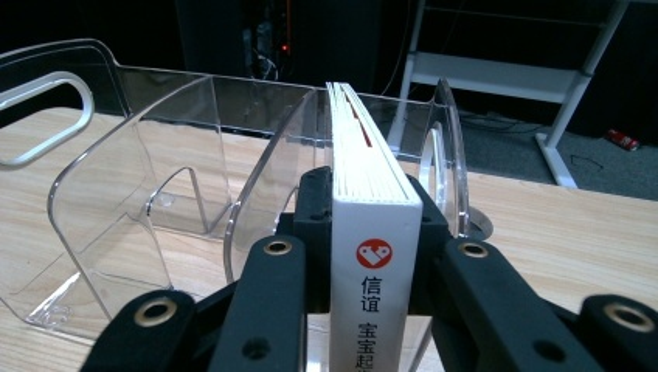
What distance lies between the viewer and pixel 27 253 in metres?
0.227

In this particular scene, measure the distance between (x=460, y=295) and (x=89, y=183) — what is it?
0.165m

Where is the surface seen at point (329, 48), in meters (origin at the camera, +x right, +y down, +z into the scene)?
(0.009, -0.602, 1.460)

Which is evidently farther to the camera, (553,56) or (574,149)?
(574,149)

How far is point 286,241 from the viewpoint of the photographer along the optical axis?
7.6 centimetres

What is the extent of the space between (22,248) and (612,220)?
0.487 m

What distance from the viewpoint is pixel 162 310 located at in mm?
60

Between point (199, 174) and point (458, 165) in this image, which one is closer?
point (458, 165)

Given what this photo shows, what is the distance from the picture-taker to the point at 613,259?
11.06 inches

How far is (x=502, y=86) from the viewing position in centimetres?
153.2

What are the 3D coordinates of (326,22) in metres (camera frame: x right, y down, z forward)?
(-0.004, -0.690, 1.405)

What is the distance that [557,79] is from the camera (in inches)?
57.93

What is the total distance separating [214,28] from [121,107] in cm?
115.2

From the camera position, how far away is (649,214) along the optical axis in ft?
1.077

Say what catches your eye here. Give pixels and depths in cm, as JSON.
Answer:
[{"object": "white book", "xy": [373, 225], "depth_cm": 7.4}]

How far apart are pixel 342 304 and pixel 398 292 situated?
14 millimetres

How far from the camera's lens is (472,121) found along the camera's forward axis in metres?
1.825

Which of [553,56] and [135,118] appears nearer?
[135,118]
